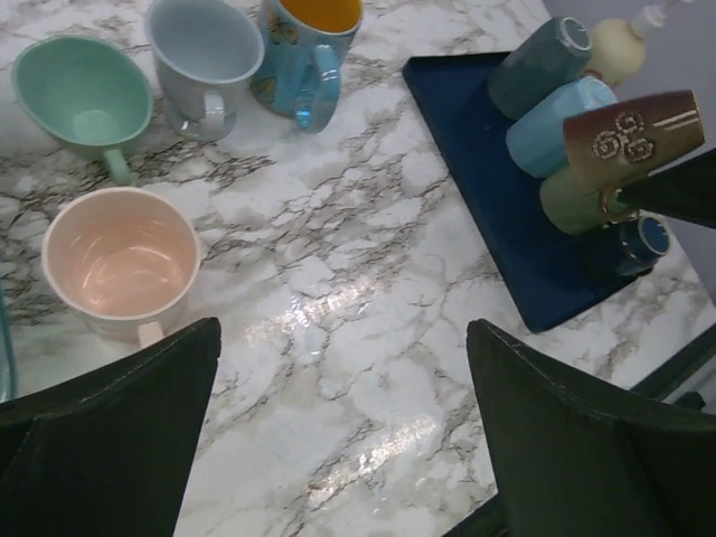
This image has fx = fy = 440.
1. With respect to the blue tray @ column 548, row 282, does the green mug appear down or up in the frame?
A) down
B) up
B
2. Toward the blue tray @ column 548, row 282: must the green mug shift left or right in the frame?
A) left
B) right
B
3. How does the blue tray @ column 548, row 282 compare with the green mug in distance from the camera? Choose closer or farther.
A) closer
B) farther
B
